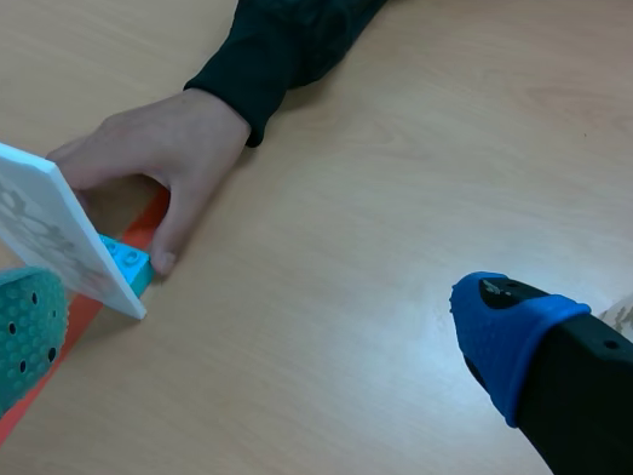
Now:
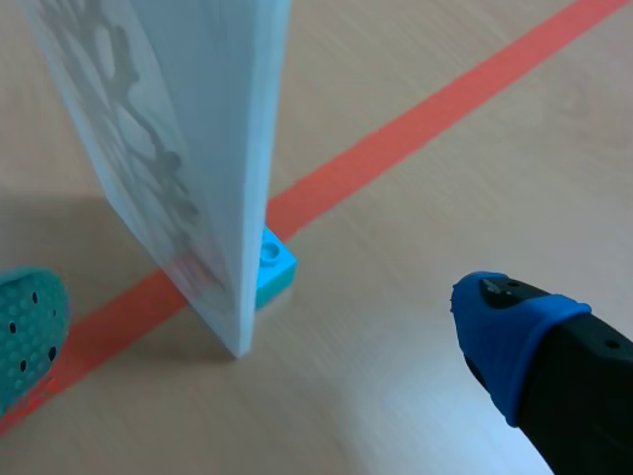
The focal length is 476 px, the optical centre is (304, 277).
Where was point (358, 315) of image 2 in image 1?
[197, 272]
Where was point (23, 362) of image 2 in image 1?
on the gripper
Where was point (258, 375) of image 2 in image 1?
[153, 323]
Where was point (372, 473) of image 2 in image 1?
[228, 345]
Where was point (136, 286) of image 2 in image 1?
[69, 307]
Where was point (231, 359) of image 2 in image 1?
[136, 322]
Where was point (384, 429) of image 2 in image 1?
[228, 322]
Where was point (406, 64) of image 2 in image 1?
hidden
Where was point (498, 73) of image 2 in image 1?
hidden
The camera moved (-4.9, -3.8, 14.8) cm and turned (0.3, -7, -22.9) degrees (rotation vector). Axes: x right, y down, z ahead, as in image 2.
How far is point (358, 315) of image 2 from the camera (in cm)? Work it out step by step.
In image 1: (197, 272)
Lens distortion: small
Corrected for the turn = (197, 272) rotated by (-0.3, 7, 22.9) degrees = (265, 245)
Disparity in x = 265 − 358 = -93 px
Pixels from centre = 265 − 304 = -39 px
Depth = (focal length × move right − pixels from centre × move ahead) ÷ disparity = (476 × (-4.9) − (-39) × 14.8) ÷ (-93) = (-2332.4 − (-577.2)) ÷ (-93) = -1755.2 ÷ (-93) = 18.9 cm
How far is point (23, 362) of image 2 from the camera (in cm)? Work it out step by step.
In image 1: it moves with the camera, so can't triangulate
Depth by eye ≈ 10.1 cm
